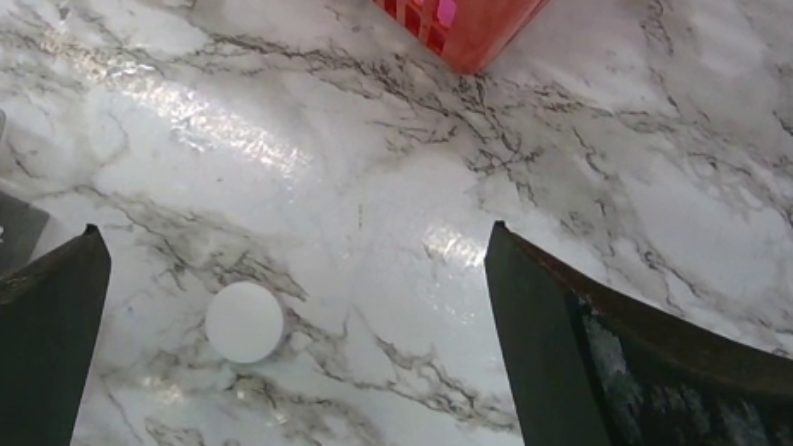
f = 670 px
Please say if the round white cap is on the left or right of the tool. Left
In the direction the gripper is pointing, how far off is the round white cap? 6.8 centimetres
